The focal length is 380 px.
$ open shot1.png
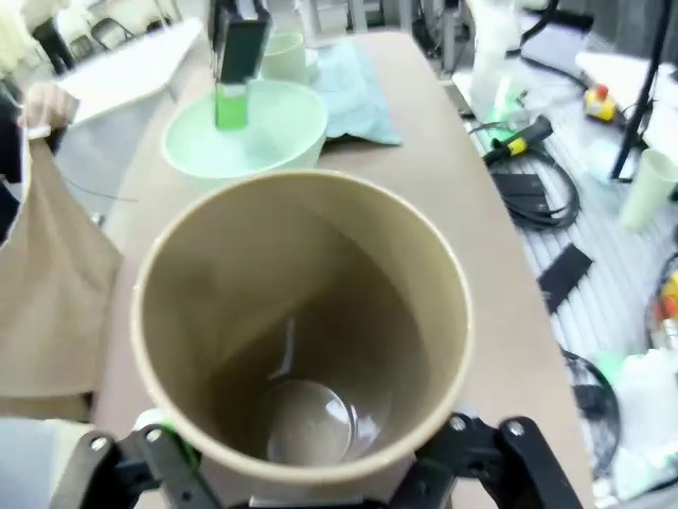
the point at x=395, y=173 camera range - 575mm
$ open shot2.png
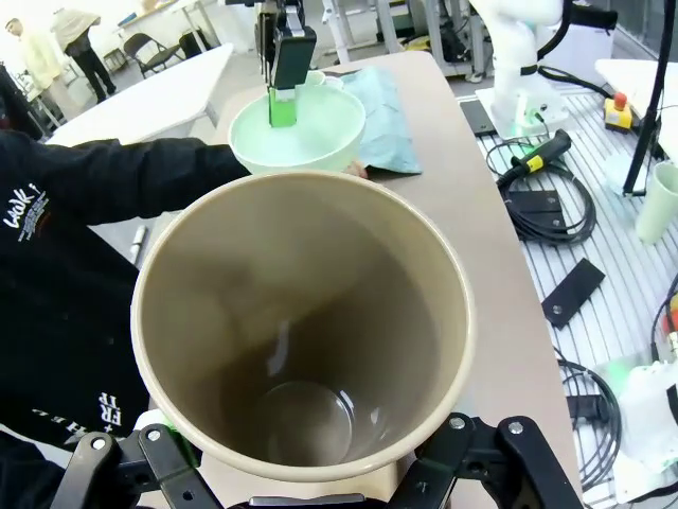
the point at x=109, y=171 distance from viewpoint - 474mm
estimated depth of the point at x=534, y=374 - 422mm
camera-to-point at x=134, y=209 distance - 516mm
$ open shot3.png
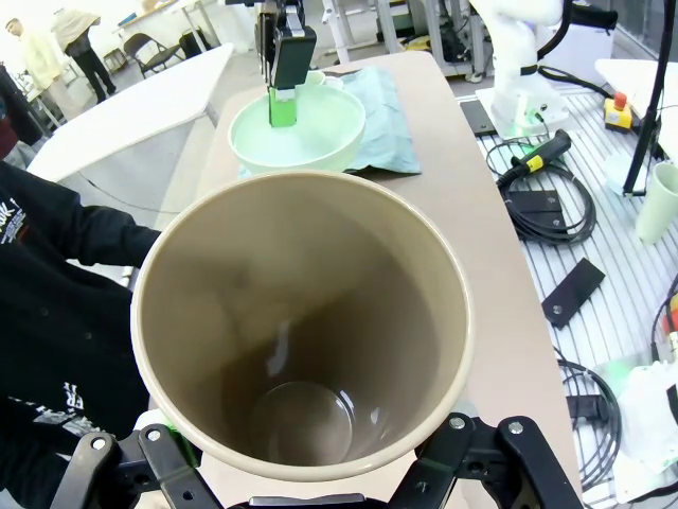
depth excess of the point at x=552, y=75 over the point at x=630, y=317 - 300mm
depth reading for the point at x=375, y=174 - 691mm
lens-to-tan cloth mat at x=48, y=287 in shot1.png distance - 403mm
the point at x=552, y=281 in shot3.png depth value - 631mm
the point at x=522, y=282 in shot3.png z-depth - 496mm
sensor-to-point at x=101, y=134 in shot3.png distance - 1300mm
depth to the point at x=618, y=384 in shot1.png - 438mm
